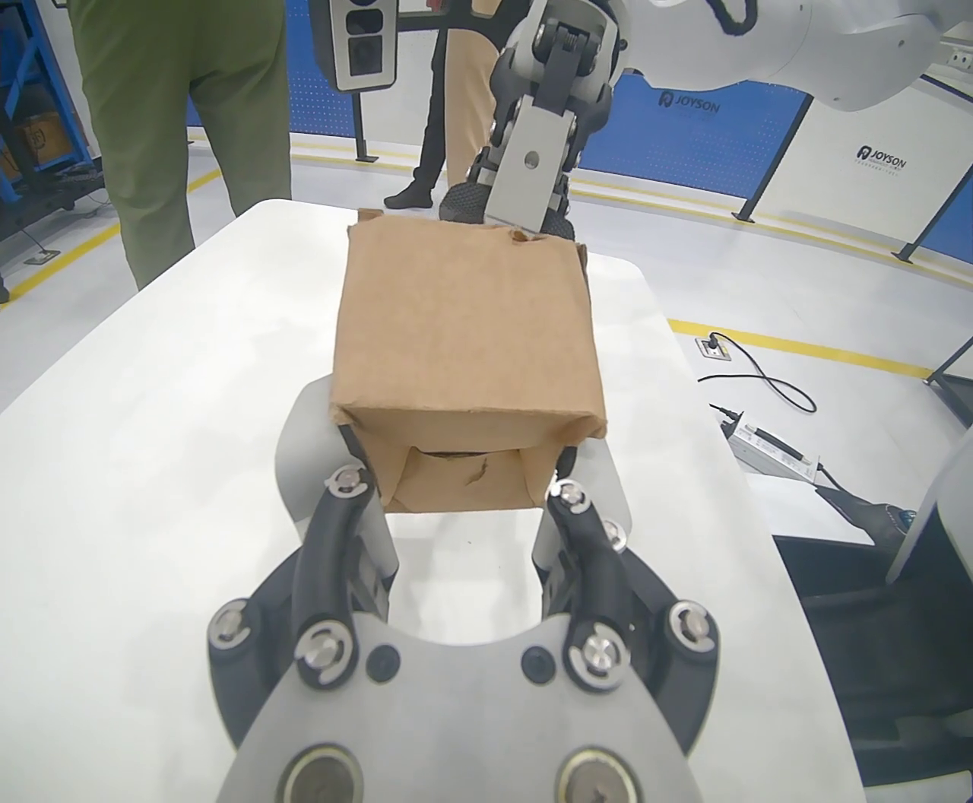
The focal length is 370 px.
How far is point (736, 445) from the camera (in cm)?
107.4
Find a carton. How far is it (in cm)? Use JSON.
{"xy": [465, 318], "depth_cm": 10.1}
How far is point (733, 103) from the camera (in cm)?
218.1
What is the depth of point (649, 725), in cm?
4.9
